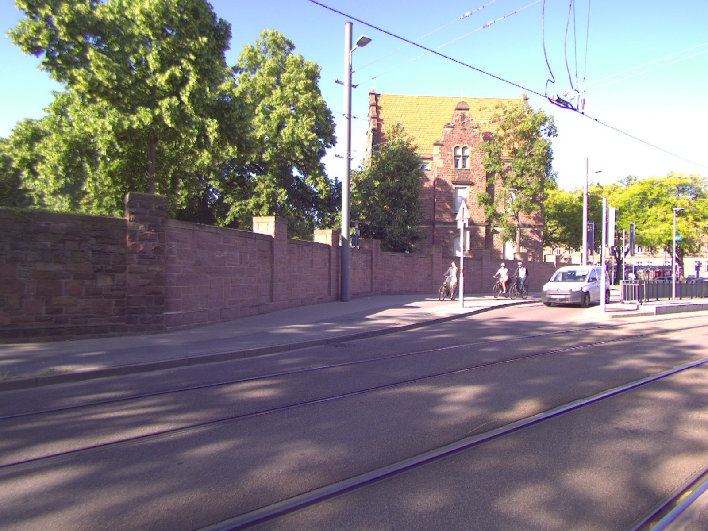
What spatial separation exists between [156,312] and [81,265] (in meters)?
1.62

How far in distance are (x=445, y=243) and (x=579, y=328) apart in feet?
106

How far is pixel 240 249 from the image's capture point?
38.0 feet

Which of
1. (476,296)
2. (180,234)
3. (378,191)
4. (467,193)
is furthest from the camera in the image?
(467,193)

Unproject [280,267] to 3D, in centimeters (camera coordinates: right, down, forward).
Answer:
(-225, 7, 1330)

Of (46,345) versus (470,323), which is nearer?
(46,345)

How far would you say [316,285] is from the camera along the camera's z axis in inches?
622

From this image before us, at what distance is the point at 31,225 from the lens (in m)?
7.88

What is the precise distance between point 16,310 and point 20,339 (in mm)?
516

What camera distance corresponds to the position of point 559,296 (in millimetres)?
19376

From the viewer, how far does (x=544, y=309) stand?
1618 centimetres

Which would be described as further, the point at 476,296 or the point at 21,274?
the point at 476,296

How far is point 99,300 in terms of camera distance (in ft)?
27.7

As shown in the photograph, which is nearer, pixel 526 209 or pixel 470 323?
pixel 470 323

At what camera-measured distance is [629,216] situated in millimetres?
51613

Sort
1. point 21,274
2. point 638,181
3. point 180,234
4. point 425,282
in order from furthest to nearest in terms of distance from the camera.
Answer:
point 638,181 → point 425,282 → point 180,234 → point 21,274

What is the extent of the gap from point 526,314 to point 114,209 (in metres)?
12.3

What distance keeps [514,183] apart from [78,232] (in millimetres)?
37566

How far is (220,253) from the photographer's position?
35.5 feet

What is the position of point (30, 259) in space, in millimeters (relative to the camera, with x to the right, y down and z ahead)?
(-5895, -112, 7871)

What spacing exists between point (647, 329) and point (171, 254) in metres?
12.2

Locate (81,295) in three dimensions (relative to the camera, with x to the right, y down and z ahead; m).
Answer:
(-5.26, 0.56, 8.33)

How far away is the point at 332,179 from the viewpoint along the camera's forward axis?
117 ft
